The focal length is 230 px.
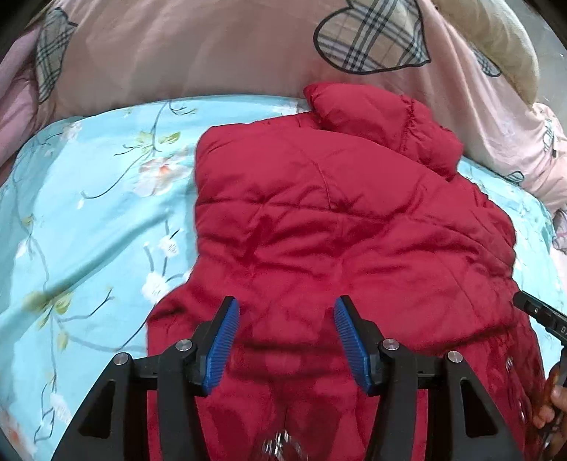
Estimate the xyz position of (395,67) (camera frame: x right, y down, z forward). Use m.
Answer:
(0.163, -0.241, 0.244)

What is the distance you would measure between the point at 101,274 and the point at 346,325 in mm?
197

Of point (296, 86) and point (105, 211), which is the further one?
point (296, 86)

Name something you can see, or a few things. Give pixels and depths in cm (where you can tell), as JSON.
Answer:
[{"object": "light blue floral bed sheet", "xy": [80, 219]}, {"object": "beige pillow", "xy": [486, 34]}, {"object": "red quilted puffer jacket", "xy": [338, 230], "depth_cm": 12.8}]

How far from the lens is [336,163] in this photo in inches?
5.71

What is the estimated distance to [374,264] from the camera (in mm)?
122

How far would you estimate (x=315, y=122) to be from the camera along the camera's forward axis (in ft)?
0.817

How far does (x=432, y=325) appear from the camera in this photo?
10.5 cm

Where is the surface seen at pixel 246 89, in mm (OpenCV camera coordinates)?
(-52, -197, 274)

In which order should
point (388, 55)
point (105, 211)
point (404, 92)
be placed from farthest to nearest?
point (404, 92)
point (388, 55)
point (105, 211)

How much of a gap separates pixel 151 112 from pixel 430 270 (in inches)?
14.11

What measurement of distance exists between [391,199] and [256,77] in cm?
24.7

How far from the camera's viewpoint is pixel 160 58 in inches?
8.33

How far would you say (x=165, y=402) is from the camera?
42 mm

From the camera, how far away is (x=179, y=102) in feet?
0.860

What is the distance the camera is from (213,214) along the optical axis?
0.447 feet

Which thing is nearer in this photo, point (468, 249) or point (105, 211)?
point (468, 249)

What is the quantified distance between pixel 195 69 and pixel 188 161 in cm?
14.5
